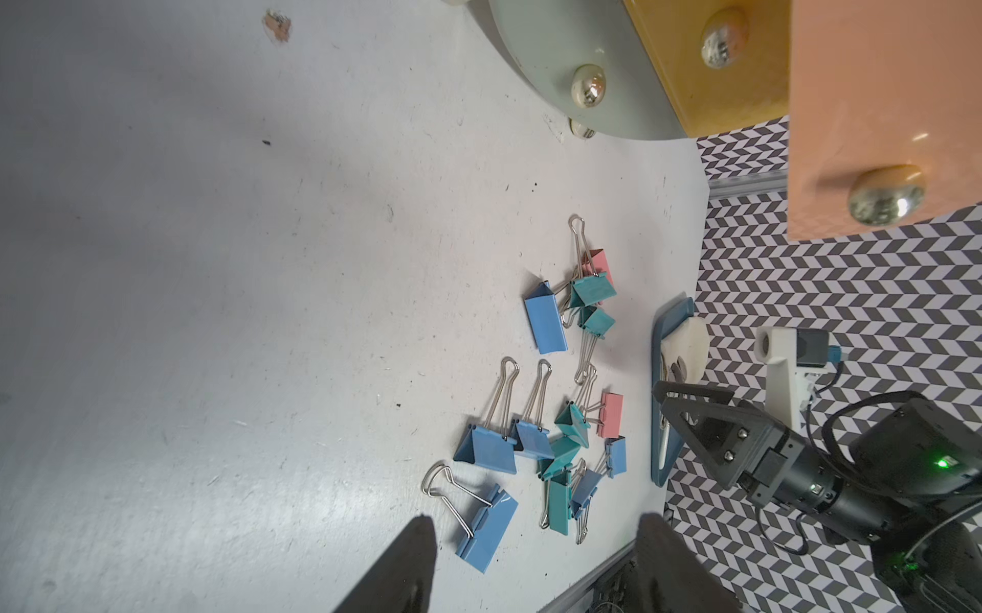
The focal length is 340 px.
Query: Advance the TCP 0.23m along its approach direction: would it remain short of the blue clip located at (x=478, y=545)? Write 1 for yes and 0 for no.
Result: 0
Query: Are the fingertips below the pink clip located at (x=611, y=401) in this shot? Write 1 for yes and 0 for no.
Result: 1
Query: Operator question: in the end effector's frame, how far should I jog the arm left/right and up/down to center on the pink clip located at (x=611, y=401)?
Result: right: 12.0cm, then down: 18.9cm
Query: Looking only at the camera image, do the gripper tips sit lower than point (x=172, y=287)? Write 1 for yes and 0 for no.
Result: 1
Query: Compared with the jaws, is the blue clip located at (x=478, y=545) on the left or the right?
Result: left
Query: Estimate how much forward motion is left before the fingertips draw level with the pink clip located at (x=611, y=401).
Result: 29.0cm
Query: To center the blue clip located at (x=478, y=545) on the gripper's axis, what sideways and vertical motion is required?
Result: left: 3.0cm, then down: 16.3cm
